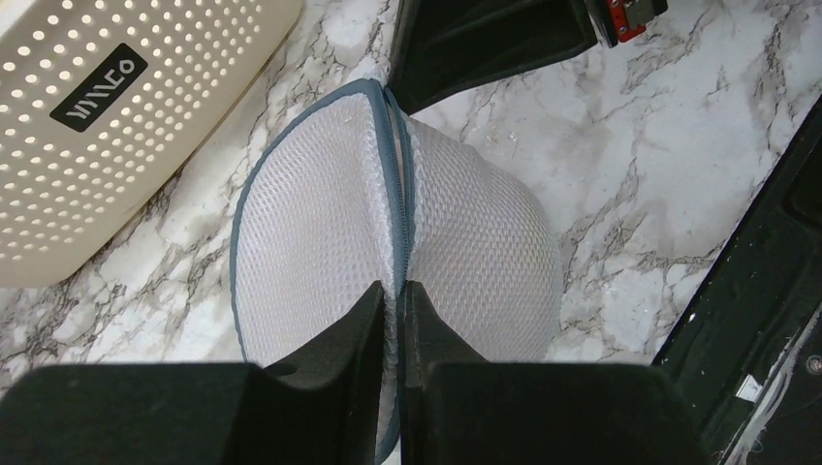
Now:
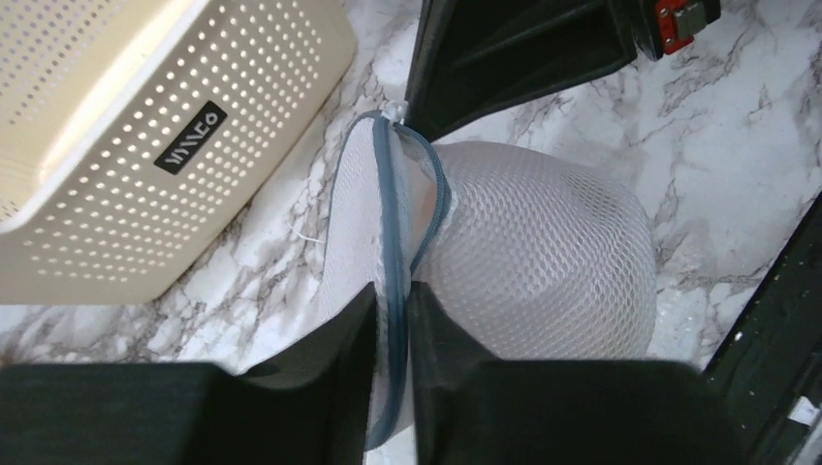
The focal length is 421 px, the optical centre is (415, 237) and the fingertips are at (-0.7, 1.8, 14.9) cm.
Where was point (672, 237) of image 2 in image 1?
[632, 218]
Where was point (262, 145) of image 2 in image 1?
[192, 105]
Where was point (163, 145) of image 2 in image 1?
[61, 94]
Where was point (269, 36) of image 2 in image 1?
out of view
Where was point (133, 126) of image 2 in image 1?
[17, 65]
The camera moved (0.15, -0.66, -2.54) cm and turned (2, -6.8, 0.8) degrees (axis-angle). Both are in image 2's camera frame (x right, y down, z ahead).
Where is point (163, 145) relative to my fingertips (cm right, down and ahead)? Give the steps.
Match in image 1: (61, 94)
Lens distortion: small
Corrected for the turn = (61, 94) rotated by (-2, 6.8, -0.8) degrees = (140, 126)
Shift in x = 140 - 163 = -23 px
Pixels from centre = 140 - 415 = -275 px
Depth = (focal length × move right - pixels from centre × move ahead) / shift = (421 × 0.15 - (-275) × (-2.54)) / (-23) = (63.15 - 698.5) / (-23) = -635.35 / (-23) = 27.6 cm
Right of the camera ≈ -16.7 cm
Down from the camera ≈ -6.1 cm
Offset = (right, down, depth) - fingertips = (-16.7, -6.1, 27.6) - (-0.7, 1.8, 14.9) = (-16.0, -7.9, 12.7) cm
Is that point where the fingertips would close? no
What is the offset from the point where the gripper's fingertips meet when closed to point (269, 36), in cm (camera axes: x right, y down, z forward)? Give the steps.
Match in image 1: out of view, so can't triangulate
Depth by eye ≈ 29.2 cm
Right of the camera ≈ -10.2 cm
Down from the camera ≈ -14.1 cm
Offset = (right, down, depth) - fingertips = (-10.2, -14.1, 29.2) - (-0.7, 1.8, 14.9) = (-9.5, -15.9, 14.3) cm
Is that point where the fingertips would close? no
